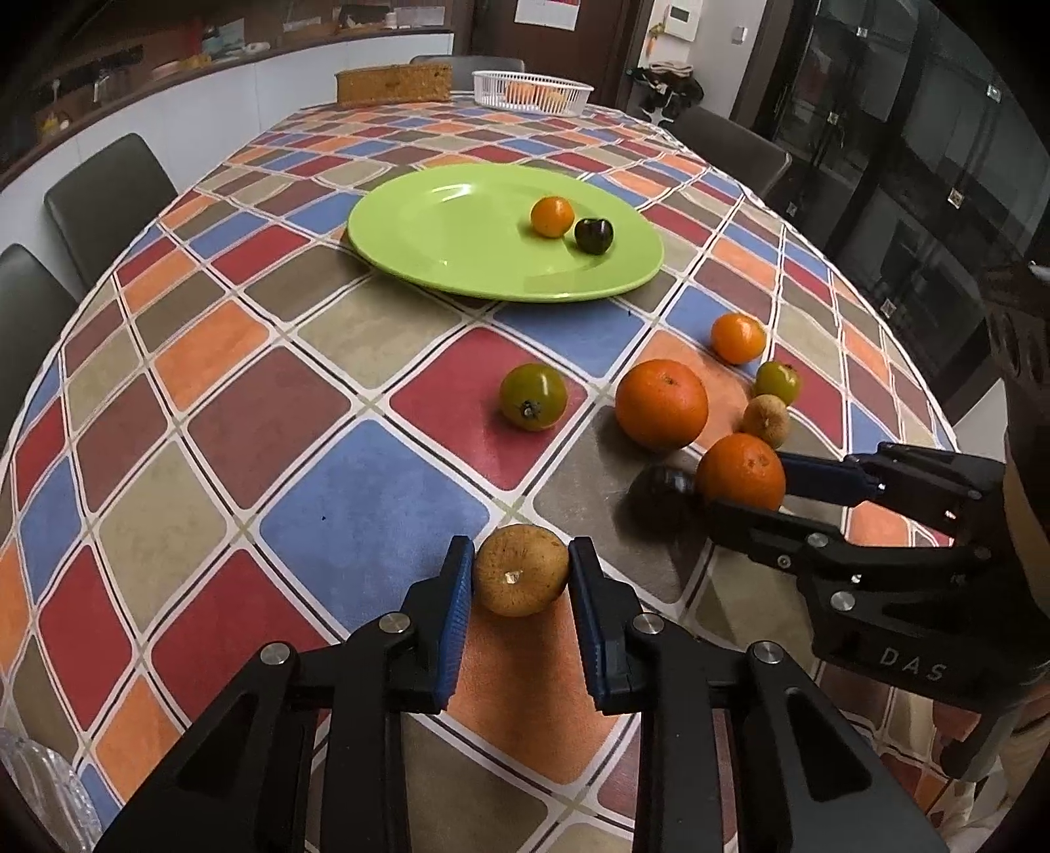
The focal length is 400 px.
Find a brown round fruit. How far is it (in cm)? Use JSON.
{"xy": [520, 569], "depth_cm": 10.2}
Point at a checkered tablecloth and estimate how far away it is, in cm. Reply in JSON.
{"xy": [368, 525], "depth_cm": 13.7}
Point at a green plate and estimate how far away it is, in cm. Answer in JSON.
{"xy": [460, 243], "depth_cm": 24.0}
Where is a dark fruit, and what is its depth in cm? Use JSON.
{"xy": [594, 235], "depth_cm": 23.7}
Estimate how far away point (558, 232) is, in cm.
24.8
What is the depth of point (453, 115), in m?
0.521
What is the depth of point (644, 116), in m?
1.501
